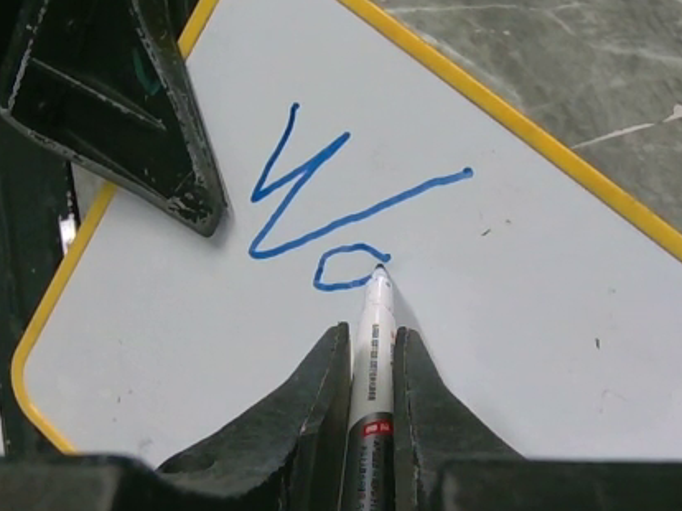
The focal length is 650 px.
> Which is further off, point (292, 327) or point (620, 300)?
Point (292, 327).
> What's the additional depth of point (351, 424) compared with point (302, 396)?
About 0.021 meters.
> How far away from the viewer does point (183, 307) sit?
About 0.240 meters.
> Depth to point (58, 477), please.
About 0.034 meters.
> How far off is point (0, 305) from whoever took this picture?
About 0.429 meters.
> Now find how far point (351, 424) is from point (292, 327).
About 0.101 meters.
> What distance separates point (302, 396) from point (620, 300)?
About 0.114 meters.
